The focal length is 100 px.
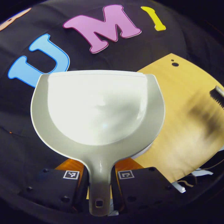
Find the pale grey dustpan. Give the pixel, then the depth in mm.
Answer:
(98,109), 165 mm

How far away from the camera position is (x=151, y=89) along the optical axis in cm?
17.0

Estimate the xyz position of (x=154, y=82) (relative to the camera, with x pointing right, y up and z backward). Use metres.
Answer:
(0.080, 0.063, -0.167)

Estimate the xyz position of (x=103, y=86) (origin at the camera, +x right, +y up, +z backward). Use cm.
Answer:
(-1.4, 5.1, -16.6)

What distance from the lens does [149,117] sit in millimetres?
161

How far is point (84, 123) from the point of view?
15.8 cm

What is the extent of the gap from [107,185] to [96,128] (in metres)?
0.101

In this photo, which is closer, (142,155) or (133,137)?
(133,137)

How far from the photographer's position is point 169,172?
30.3 centimetres

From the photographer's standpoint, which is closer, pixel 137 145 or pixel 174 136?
pixel 137 145

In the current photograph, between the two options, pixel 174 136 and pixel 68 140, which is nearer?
pixel 68 140

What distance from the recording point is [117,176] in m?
0.073

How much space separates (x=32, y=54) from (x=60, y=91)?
0.286 m

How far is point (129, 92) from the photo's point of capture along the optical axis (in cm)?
17.4

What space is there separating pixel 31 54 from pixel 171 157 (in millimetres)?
735

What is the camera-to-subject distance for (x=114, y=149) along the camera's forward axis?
138 mm

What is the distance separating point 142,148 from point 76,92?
144 millimetres

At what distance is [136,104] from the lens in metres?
0.176
